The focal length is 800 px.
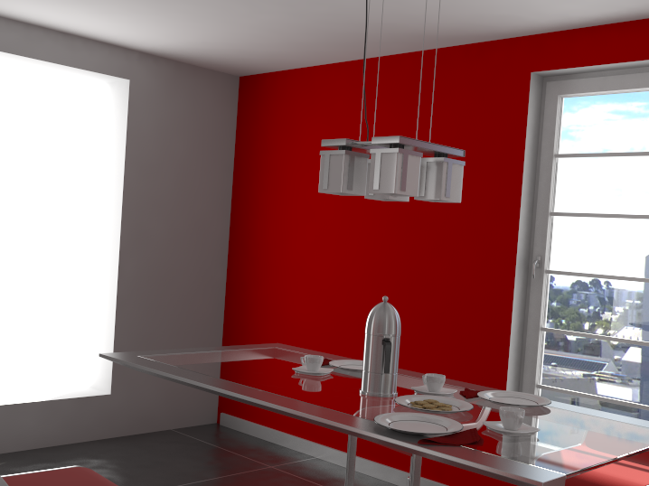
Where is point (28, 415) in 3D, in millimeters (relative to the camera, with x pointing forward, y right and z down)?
(5026, -1836, 1071)

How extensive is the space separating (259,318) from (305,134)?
1.35 meters

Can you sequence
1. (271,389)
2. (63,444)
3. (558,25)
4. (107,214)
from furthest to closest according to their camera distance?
(107,214), (63,444), (558,25), (271,389)

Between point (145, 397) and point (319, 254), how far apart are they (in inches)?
62.7

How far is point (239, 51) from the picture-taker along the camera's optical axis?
5.22m

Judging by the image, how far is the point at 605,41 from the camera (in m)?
3.95

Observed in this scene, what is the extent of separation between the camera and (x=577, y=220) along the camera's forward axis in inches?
163

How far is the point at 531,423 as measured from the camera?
205 centimetres

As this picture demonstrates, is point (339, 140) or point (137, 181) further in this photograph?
point (137, 181)

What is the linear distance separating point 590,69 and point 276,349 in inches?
87.7

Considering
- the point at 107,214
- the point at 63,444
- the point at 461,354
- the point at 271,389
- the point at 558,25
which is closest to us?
the point at 271,389

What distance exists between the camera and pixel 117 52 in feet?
17.5

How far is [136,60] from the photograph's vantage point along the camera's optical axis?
5.44 meters

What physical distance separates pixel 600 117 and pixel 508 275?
3.09 ft

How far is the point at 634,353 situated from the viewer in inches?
153

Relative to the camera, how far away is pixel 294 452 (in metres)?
5.35

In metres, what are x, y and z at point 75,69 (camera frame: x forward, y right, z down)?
(5.18, -1.57, -1.10)

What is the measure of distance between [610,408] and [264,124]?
312 cm

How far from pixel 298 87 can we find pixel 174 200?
1180 mm

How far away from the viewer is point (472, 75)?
4516mm

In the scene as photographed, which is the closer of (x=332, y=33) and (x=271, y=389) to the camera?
(x=271, y=389)

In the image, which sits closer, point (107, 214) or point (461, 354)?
point (461, 354)

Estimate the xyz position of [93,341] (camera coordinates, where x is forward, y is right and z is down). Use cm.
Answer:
(560, -160, 68)
